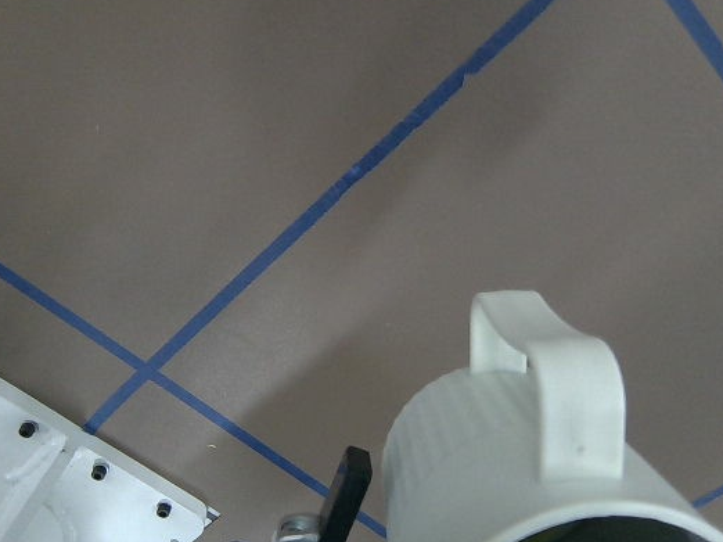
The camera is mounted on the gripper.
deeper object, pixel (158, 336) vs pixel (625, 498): pixel (158, 336)
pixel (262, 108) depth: 362 mm
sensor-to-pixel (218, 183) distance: 383 mm
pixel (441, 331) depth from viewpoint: 431 mm
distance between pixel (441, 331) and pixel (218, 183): 173 mm
